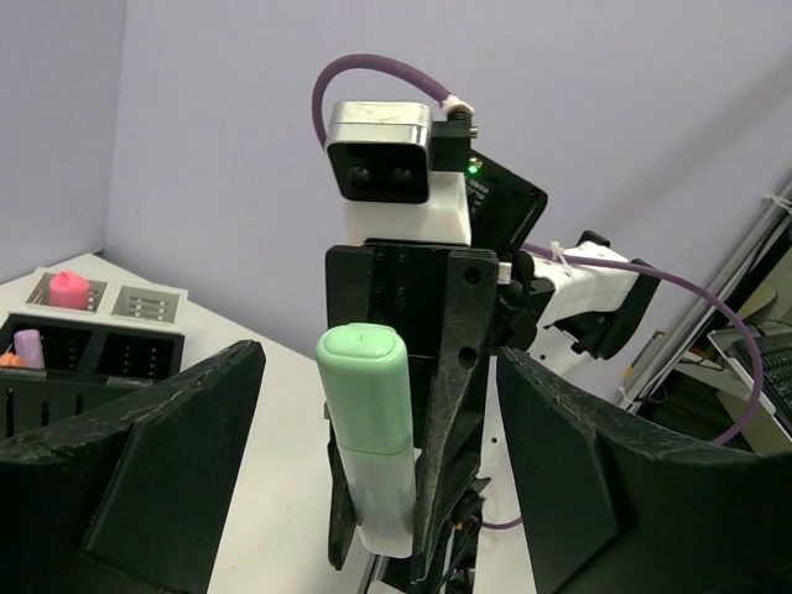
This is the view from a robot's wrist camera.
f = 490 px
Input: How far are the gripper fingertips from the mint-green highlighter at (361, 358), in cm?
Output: 2.9 cm.
